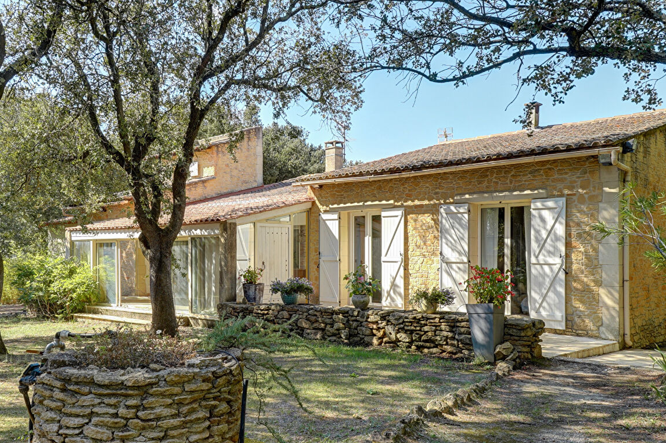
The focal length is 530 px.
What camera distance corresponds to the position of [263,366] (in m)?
4.23

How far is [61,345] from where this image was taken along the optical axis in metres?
4.32

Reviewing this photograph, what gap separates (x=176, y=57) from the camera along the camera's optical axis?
856 centimetres

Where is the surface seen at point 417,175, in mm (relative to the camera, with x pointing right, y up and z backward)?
(1814, 987, -11858)

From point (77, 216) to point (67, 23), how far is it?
11.8ft

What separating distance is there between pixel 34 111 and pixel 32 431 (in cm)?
755

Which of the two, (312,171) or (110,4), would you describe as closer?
(110,4)

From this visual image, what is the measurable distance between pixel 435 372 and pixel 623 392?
2390 millimetres

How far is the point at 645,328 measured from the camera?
1019cm

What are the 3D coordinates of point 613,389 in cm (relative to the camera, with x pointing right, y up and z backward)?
(355, -215, -709)

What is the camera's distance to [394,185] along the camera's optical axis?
12.2 m

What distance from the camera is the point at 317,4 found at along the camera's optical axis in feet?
25.7

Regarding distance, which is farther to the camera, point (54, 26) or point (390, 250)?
point (390, 250)

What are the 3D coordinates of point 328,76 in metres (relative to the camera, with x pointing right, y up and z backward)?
(-0.08, 2.32, -8.71)

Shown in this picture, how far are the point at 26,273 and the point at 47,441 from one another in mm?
14811

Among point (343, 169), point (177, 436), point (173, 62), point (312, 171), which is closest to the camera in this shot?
point (177, 436)

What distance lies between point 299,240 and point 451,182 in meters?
4.60

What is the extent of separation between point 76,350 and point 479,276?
6600mm

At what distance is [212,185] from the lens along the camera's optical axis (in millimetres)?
18295

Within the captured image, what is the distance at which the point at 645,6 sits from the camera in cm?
589

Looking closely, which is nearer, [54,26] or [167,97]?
[54,26]

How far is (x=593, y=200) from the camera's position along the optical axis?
31.5ft

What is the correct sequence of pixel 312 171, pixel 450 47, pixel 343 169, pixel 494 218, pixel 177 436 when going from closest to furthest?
pixel 177 436, pixel 450 47, pixel 494 218, pixel 343 169, pixel 312 171
